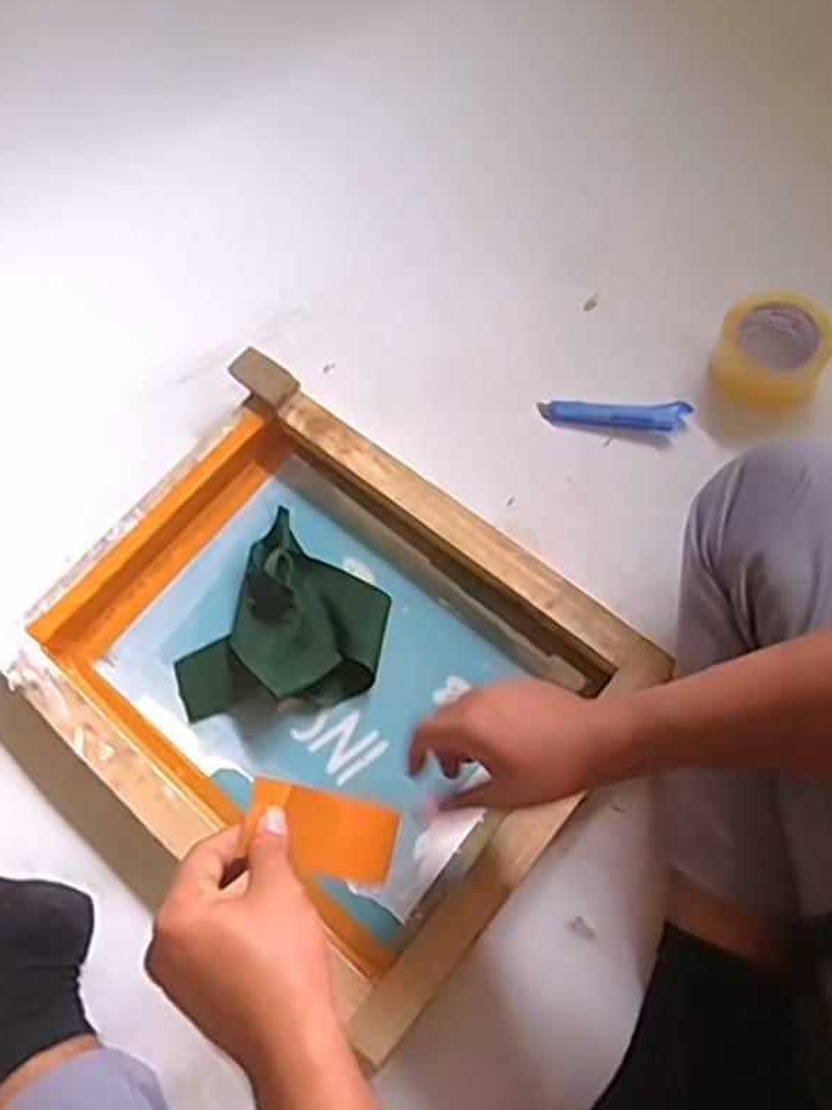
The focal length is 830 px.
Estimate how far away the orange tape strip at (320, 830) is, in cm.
49.9
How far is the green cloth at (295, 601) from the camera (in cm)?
73.7
